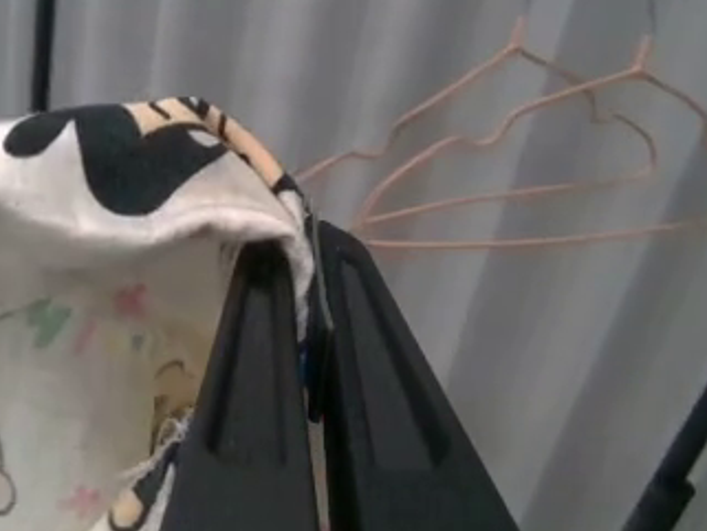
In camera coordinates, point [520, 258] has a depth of 119.2 centimetres.
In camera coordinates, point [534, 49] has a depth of 108.2 centimetres.
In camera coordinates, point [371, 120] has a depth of 121.7 centimetres.
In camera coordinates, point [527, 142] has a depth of 113.4 centimetres.
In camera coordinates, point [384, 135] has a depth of 121.3 centimetres.
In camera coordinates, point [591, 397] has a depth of 118.0 centimetres.
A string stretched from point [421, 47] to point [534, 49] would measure 16.9 centimetres.
